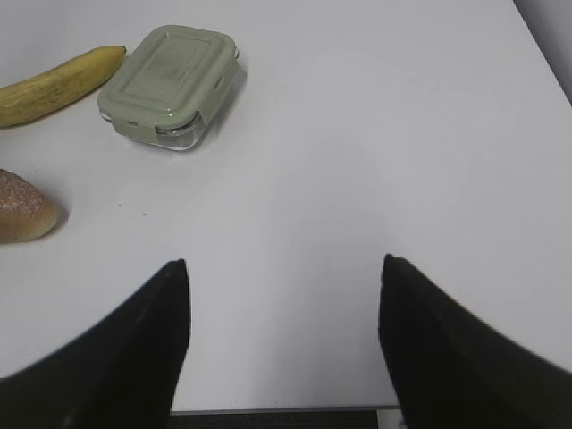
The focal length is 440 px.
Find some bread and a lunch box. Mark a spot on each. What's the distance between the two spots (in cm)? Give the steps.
Bread: pixel (22, 208), depth ≈ 36.4 cm
Lunch box: pixel (170, 85), depth ≈ 41.8 cm
Offset in the image plane ≈ 15.7 cm
Depth offset = 41.8 − 36.4 = 5.4 cm
Total distance = √(offset in the image plane² + depth offset²) = √(15.7² + 5.4²) = 16.6 cm
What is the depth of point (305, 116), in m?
0.469
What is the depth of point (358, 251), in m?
0.374
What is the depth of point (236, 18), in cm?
57.2
